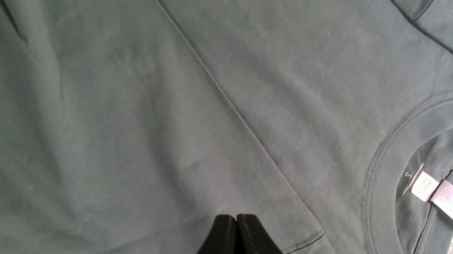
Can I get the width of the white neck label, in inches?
Around 0.7 in

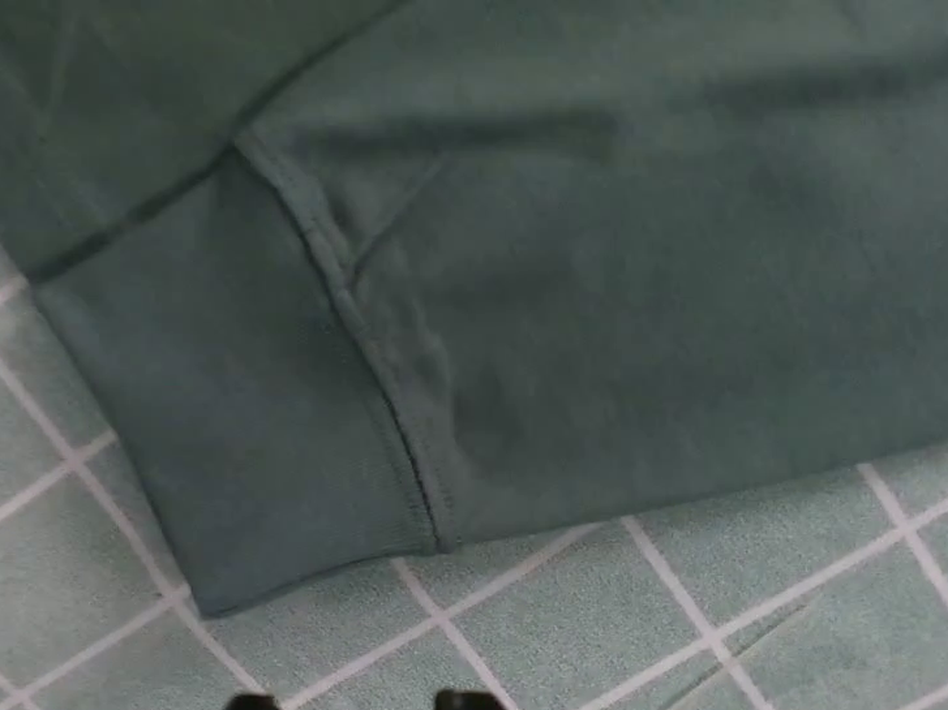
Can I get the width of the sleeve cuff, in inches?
Around 2.1 in

